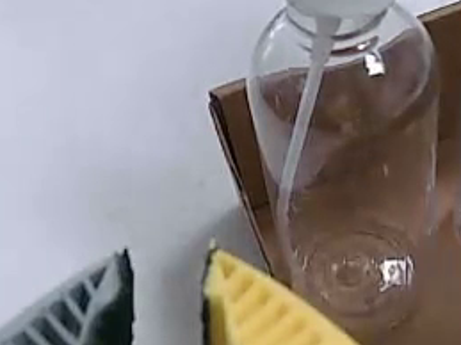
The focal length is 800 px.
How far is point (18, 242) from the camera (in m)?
0.268
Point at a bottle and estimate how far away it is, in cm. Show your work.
Pixel: (344, 72)
Opposite edges: (260, 39), (430, 40)
Span in the image = √((430 - 260)² + (40 - 39)²) = 170 px
Actual span ≈ 3.5 cm
Distance from the camera = focal length · actual span / span in the image = 800 · 3.5 / 170 = 16.5 cm
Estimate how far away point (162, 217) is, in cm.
26.2
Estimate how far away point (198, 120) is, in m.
0.287
